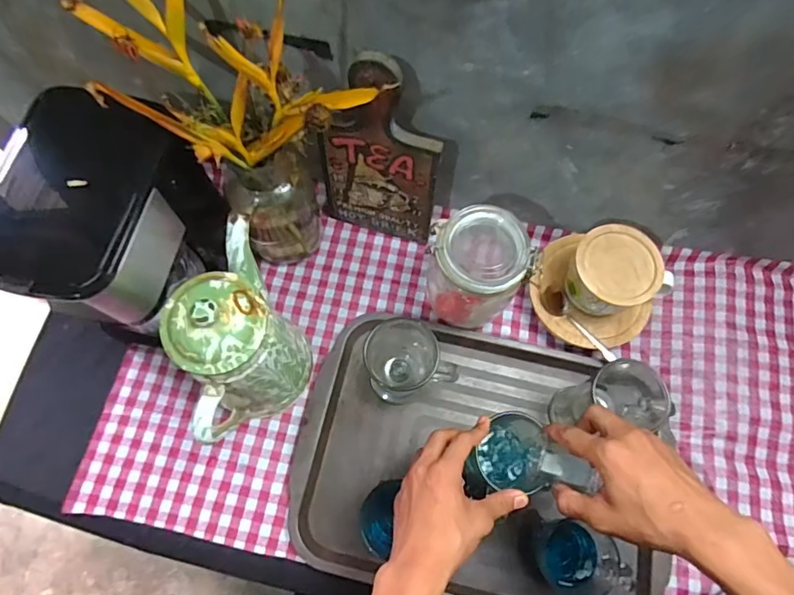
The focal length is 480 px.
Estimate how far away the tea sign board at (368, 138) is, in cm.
55.0
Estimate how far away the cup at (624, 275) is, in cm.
58.0
